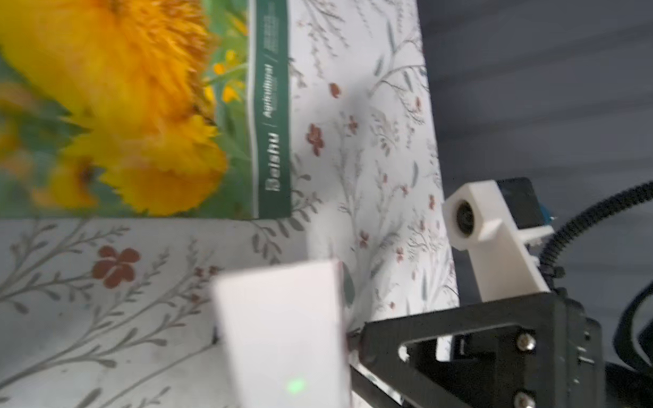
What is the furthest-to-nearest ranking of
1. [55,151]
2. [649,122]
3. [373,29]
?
1. [649,122]
2. [373,29]
3. [55,151]

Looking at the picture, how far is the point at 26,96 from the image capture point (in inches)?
4.32

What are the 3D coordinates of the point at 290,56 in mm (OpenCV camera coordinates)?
(-19, -73, 205)

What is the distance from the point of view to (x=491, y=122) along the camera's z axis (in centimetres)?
42.0

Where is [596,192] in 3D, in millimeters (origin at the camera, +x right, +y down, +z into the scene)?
(296, -11, 379)

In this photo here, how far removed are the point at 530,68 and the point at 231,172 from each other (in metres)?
0.36

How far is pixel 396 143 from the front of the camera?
31.2cm

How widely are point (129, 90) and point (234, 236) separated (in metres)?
0.07

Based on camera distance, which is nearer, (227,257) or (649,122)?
(227,257)

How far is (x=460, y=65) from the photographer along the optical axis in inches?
16.60

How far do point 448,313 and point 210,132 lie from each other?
124mm

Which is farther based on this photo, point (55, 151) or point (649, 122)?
point (649, 122)

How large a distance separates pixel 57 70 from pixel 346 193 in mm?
161

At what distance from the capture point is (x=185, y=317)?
142 mm

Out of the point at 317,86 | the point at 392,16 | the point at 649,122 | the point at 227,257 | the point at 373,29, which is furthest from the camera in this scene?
the point at 649,122

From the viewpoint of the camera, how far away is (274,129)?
0.19m

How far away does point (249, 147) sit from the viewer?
17.5 cm

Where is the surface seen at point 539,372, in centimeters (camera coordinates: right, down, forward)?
(8.1, 6.0, 12.5)

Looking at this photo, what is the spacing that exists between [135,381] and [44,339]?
32 millimetres

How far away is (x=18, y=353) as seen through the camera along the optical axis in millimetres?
101

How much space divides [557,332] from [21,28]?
197 mm

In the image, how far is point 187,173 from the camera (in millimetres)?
148

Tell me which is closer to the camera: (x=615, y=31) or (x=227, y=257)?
(x=227, y=257)
